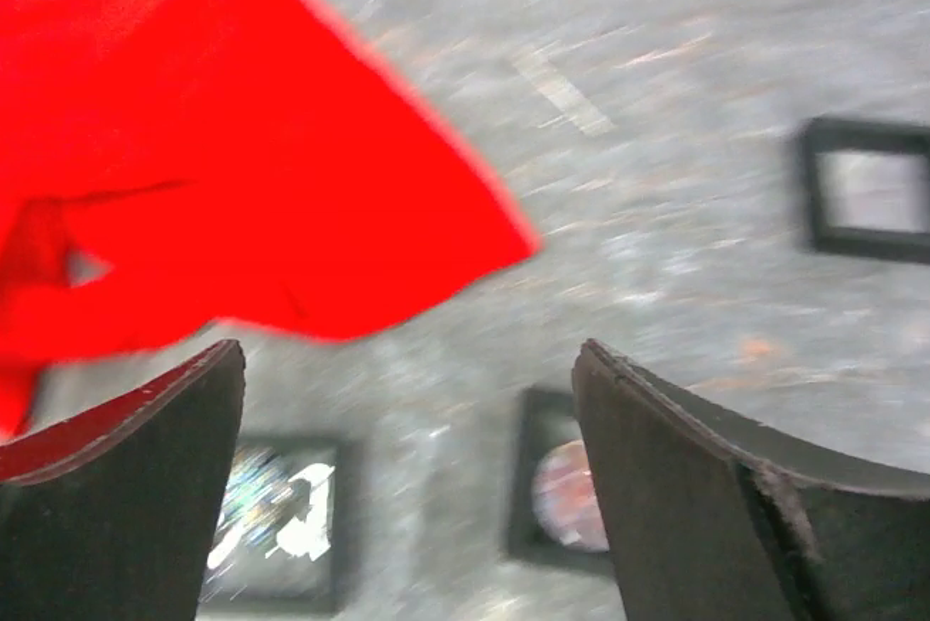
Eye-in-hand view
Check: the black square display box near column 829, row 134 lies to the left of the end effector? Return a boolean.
false
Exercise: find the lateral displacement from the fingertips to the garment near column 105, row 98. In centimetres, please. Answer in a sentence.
The arm's lateral step to align the jaws with the garment near column 105, row 98 is 16.2 cm left.
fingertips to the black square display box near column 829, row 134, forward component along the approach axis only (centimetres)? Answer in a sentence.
Projected onto the approach axis, the distance from the fingertips to the black square display box near column 829, row 134 comes to 17.1 cm.
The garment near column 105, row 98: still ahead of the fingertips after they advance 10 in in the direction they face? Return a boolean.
false
